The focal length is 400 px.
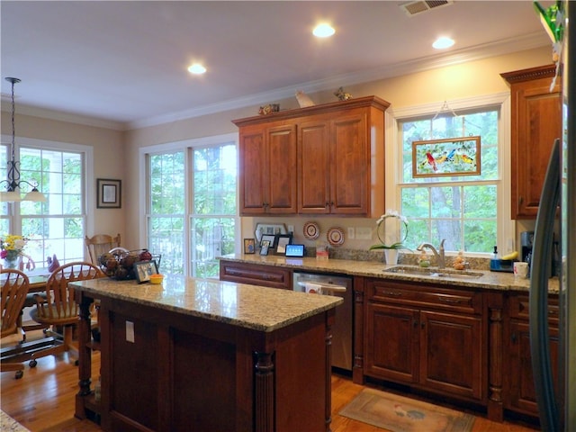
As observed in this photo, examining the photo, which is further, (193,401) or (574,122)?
(193,401)

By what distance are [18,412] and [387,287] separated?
9.15 feet

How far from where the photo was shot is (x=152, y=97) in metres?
4.61

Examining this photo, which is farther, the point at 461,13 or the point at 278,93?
the point at 278,93

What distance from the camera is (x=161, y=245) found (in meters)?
5.71

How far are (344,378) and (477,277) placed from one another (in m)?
1.35

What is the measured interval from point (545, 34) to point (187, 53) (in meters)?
2.74

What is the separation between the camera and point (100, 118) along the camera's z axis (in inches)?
222

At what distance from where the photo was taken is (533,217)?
2785 millimetres

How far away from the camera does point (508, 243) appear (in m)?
3.14

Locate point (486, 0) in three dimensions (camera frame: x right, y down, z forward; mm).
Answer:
(1234, -1341, 2467)

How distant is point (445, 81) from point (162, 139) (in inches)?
149

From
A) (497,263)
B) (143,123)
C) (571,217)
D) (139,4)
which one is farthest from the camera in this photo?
(143,123)

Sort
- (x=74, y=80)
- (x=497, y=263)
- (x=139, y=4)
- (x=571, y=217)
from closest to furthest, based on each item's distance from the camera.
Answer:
(x=571, y=217) < (x=139, y=4) < (x=497, y=263) < (x=74, y=80)

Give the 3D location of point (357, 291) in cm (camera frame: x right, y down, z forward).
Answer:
(56, 61, 319)

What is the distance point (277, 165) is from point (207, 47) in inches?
51.1

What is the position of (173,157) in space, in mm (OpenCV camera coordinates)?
(-1599, -822, 5527)

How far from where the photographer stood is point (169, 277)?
2.81 metres

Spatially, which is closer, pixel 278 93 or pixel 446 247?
pixel 446 247

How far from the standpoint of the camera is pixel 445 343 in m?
2.82

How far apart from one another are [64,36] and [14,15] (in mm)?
353

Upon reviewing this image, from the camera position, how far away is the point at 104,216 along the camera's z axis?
5832 millimetres

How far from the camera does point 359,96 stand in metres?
3.84
